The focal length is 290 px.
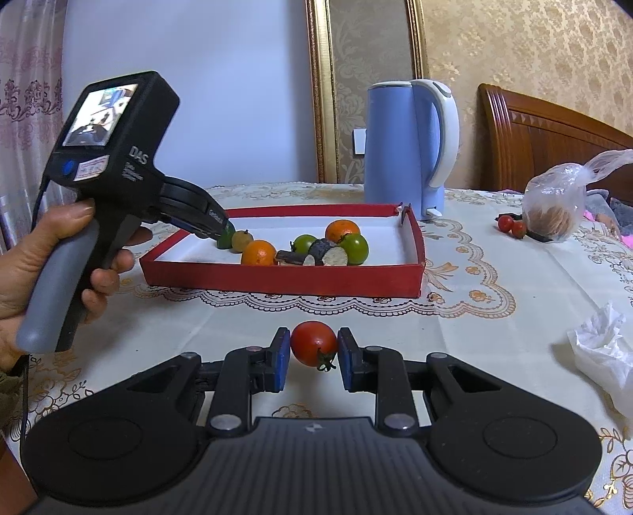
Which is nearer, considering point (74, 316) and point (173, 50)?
point (74, 316)

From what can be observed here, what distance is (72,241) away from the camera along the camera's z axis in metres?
0.135

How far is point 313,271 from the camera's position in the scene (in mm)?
265

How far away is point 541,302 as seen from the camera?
0.230 metres

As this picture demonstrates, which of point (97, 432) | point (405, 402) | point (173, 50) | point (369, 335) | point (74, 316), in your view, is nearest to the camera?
point (97, 432)

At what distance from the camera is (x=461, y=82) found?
0.856 m

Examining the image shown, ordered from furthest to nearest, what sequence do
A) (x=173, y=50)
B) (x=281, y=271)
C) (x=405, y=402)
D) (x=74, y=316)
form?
(x=173, y=50), (x=281, y=271), (x=74, y=316), (x=405, y=402)

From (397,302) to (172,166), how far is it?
1136 mm

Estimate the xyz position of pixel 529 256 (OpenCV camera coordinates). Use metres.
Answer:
(0.289, -0.012, 0.320)

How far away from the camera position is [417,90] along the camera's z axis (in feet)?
1.226

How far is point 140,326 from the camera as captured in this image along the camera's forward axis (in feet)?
0.809

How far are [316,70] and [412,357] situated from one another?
0.947m

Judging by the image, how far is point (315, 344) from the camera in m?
0.133

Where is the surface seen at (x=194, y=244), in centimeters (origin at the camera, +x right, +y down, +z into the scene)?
(-18.0, -3.0, 42.3)

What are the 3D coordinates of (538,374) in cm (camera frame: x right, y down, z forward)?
(16.3, 7.9, 15.7)

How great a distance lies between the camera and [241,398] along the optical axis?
6.6 cm

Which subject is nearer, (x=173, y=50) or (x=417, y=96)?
(x=417, y=96)

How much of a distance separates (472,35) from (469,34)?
0.047 feet

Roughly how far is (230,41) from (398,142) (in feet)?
2.991

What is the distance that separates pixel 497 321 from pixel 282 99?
103.3 centimetres

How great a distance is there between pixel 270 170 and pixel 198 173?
11.63 inches

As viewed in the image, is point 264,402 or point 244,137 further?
point 244,137

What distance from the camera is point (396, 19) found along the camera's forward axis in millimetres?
739
